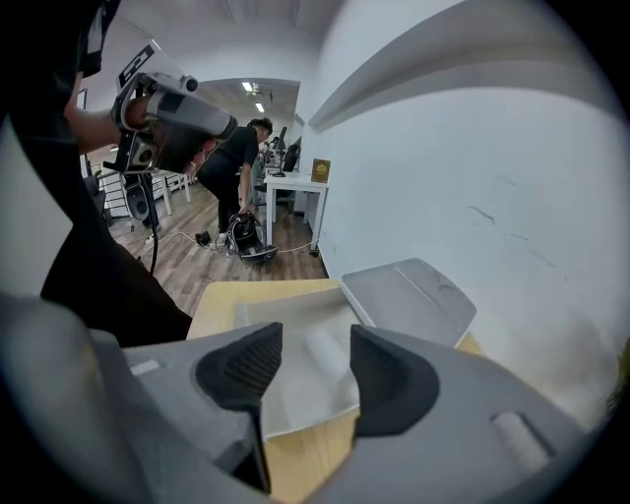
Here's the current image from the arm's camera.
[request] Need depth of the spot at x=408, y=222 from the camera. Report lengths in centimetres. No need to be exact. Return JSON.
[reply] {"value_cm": 50}
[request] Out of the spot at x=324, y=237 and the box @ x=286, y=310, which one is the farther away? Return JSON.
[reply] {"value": "spot at x=324, y=237"}
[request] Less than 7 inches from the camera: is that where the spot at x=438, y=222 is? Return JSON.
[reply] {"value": false}
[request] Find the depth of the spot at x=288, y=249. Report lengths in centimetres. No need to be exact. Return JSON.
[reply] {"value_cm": 158}
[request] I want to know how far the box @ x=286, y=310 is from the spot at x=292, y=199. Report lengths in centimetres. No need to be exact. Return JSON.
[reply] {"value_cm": 249}
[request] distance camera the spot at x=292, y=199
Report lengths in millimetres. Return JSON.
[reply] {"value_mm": 2501}
